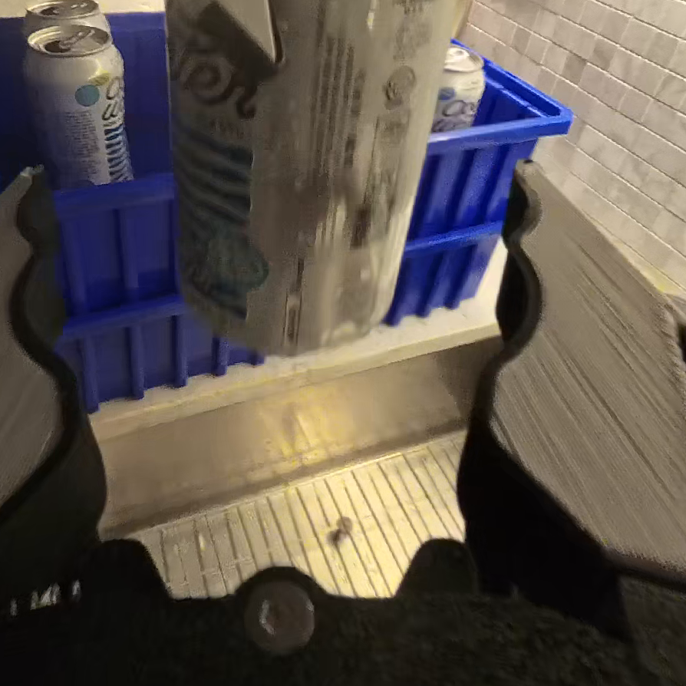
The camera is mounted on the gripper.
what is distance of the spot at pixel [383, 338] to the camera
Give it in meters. 0.541 m.
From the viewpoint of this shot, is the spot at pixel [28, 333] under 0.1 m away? Yes.
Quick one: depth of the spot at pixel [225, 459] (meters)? 0.549 m.
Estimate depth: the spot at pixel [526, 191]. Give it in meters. 0.119 m.
